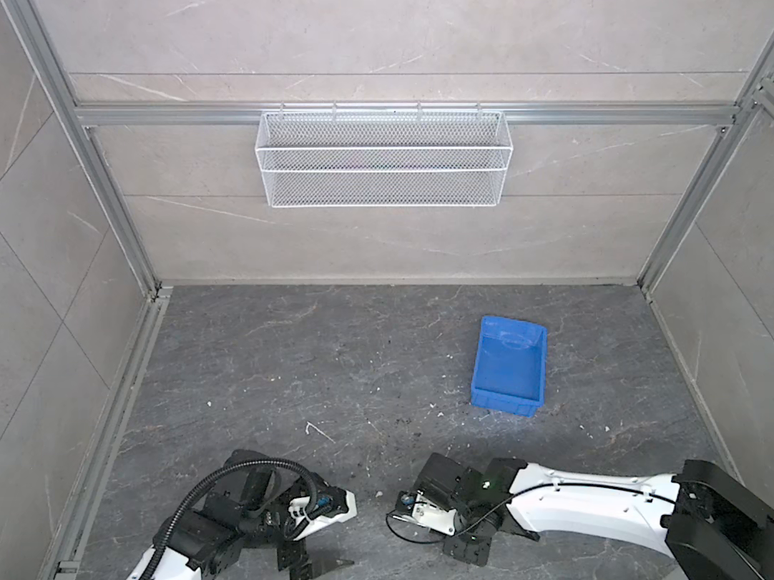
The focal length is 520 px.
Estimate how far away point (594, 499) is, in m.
0.526
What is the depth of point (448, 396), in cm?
103.8
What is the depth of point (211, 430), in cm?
99.0
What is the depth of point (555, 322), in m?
1.165
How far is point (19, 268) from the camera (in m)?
0.823
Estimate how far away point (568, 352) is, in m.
1.112
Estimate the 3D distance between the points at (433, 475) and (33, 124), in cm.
85.4
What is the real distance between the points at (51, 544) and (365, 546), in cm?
54.8
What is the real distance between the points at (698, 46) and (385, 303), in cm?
73.9
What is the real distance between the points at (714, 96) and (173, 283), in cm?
118.2
